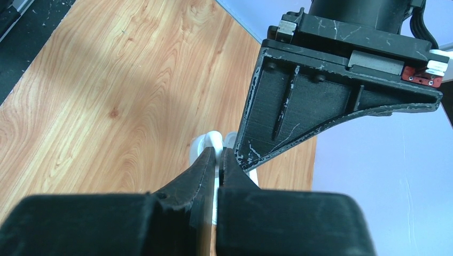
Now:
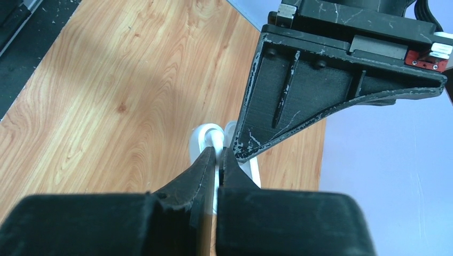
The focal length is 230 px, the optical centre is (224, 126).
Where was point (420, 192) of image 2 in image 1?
[410, 197]
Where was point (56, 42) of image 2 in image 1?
[46, 45]
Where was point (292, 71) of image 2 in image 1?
[292, 85]
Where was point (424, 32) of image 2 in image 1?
[420, 50]
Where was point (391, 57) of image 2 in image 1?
[388, 72]
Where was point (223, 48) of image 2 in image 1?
[217, 53]
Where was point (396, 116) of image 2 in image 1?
[386, 122]
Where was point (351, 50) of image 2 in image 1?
[349, 65]
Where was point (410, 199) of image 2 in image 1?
[400, 204]
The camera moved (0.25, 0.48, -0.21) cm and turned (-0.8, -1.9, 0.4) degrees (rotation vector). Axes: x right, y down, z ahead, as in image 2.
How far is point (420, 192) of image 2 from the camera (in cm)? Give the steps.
Match in image 1: (410, 197)
Lens distortion: small
Without the rotation = (410, 197) rotated by (0.8, 1.9, -0.4) degrees = (423, 194)
Disparity in x = 423 − 420 = 3 px, too small to triangulate
Estimated depth ≈ 50.8 cm
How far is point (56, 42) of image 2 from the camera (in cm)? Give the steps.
Match in image 1: (46, 45)
Lens distortion: small
Without the rotation = (46, 45) rotated by (0.8, 1.9, -0.4) degrees = (57, 45)
Disparity in y = 45 − 42 = 3 px, too small to triangulate
Estimated depth ≈ 31.4 cm
